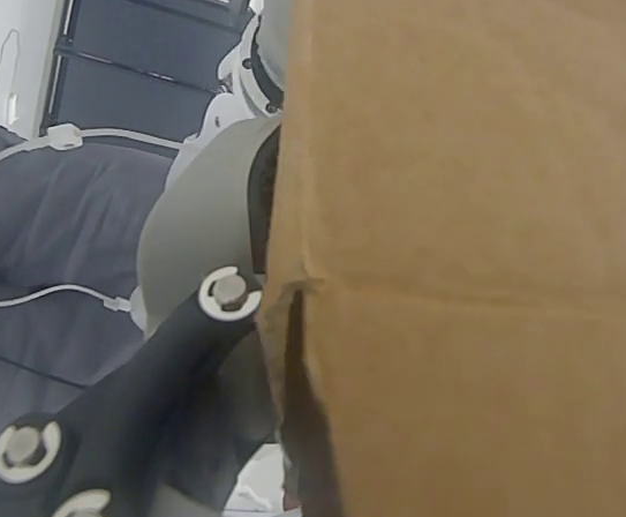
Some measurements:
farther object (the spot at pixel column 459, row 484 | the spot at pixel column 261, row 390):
spot at pixel column 261, row 390
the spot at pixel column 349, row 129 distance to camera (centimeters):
7.7
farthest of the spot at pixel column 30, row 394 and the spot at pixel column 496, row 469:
spot at pixel column 30, row 394
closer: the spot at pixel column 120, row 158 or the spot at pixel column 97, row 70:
spot at pixel column 120, row 158
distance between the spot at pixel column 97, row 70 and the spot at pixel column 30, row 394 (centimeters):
393.6
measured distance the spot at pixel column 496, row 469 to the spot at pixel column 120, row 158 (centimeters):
81.6
